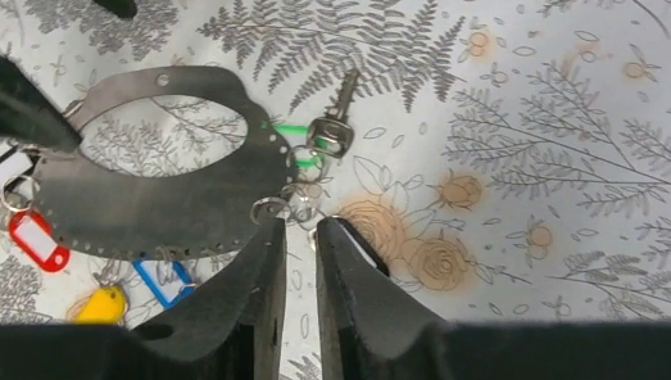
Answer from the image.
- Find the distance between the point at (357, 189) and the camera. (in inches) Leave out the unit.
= 12.1
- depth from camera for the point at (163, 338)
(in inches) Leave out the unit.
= 2.8
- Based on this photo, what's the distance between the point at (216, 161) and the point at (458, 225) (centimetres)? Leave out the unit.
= 14.2
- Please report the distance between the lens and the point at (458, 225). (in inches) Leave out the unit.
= 11.6
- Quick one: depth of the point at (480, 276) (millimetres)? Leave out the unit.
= 290
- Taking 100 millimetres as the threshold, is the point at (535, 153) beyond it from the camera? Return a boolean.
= True
